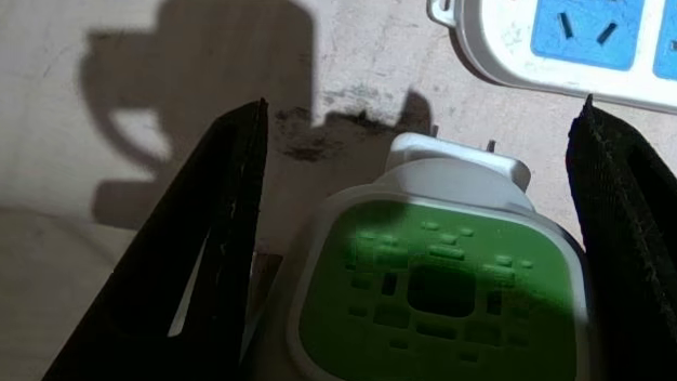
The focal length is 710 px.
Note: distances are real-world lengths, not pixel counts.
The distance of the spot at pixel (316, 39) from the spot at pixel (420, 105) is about 4.2 cm.
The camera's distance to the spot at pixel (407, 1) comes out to 23.6 cm.
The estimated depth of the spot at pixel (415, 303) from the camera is 8.9 cm.
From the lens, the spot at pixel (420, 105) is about 24.1 cm away.
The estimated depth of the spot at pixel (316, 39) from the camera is 23.4 cm.
